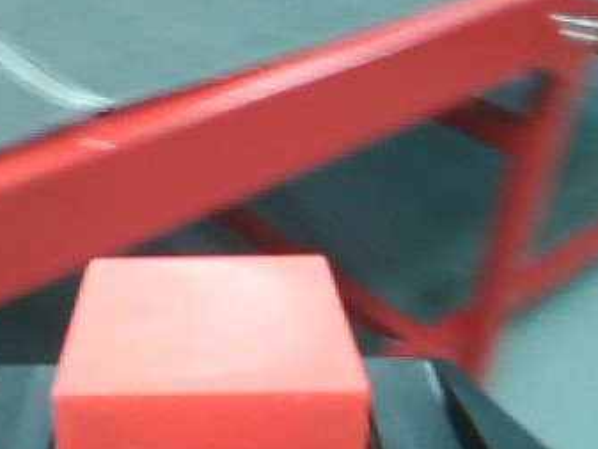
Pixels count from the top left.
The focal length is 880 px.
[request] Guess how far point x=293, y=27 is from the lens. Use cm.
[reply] Roughly 80.7 cm.
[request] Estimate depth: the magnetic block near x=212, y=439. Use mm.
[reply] 96 mm.
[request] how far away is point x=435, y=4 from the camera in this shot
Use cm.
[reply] Maybe 87.6 cm.
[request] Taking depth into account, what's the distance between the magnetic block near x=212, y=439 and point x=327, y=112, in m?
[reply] Around 0.661 m.
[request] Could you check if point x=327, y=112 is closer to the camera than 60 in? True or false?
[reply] true
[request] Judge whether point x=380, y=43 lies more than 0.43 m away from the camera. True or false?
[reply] true
